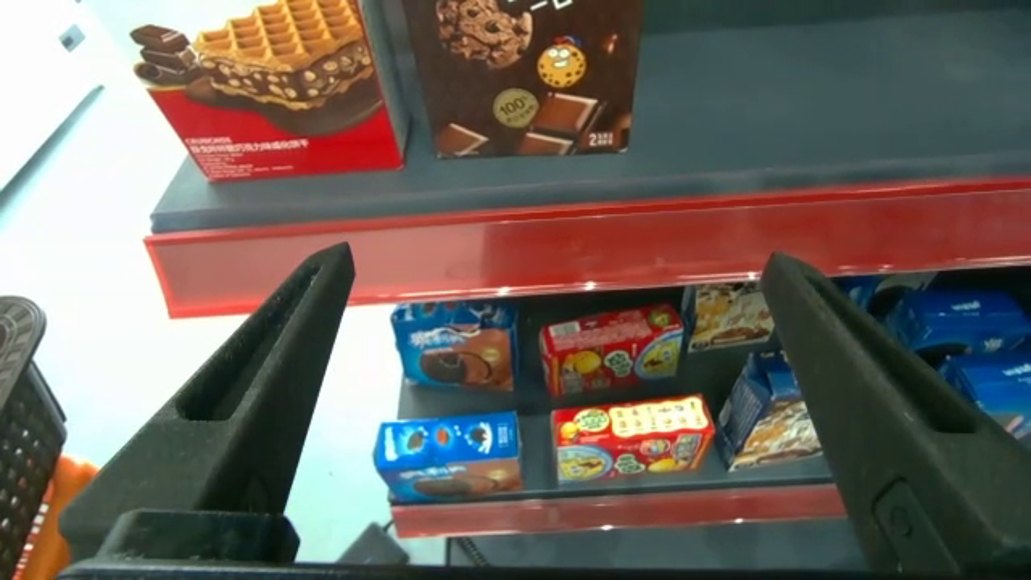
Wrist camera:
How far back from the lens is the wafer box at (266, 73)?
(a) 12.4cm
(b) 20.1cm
(b)
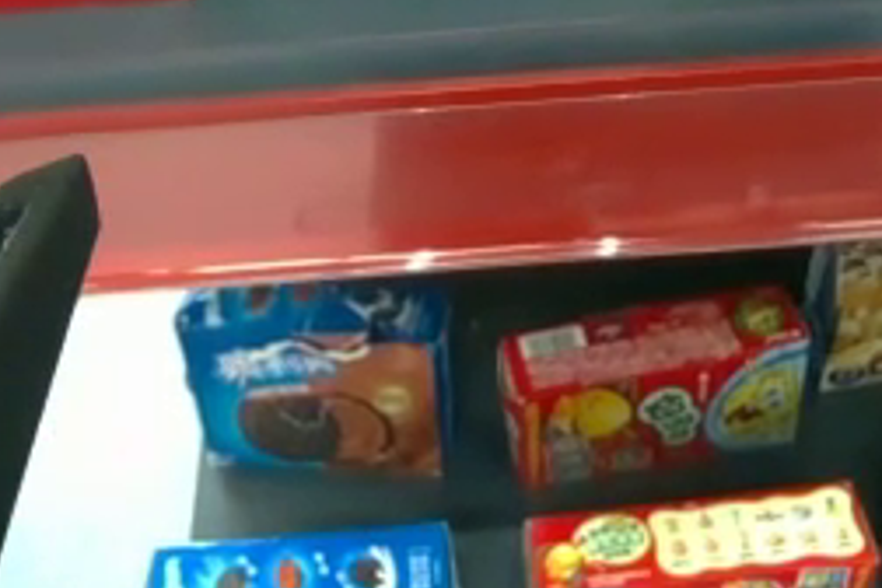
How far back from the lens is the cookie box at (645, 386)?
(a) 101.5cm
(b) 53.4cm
(b)
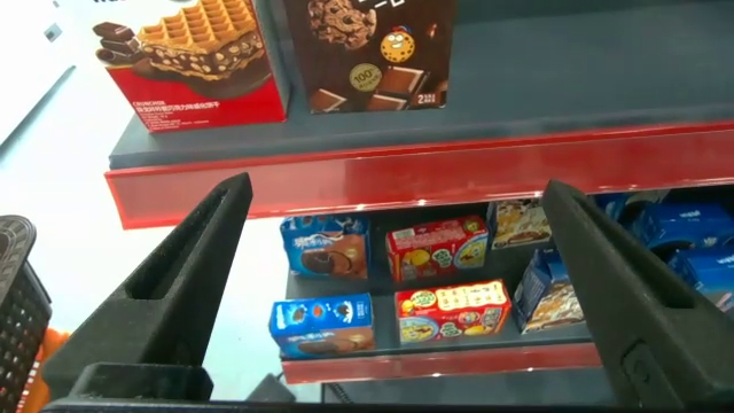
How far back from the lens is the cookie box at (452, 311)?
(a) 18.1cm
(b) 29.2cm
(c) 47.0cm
(c)
